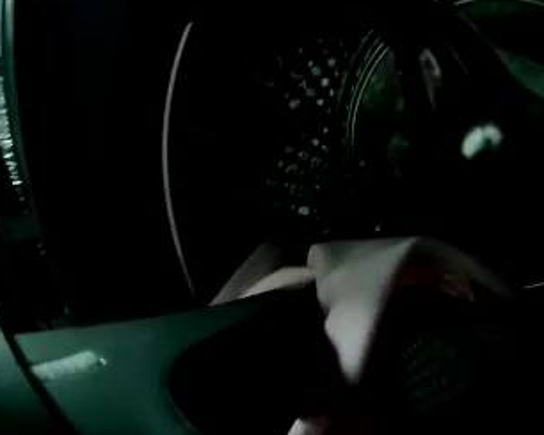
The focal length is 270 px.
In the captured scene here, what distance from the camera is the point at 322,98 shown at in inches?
16.01

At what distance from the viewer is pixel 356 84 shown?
0.416 metres

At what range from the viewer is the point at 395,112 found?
391 millimetres

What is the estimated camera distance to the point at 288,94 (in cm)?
36.0

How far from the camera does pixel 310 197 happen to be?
46.5 centimetres

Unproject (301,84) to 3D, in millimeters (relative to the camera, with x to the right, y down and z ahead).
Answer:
(36, -194, 363)

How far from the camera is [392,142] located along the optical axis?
1.360 feet

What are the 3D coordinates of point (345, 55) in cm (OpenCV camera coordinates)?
(10.8, -26.0, 37.0)

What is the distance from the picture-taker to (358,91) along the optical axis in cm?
42.4

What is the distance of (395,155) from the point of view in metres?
0.416

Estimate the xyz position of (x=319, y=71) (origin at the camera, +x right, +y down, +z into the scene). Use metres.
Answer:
(0.062, -0.219, 0.364)

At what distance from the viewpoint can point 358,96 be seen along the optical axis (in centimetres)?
43.0
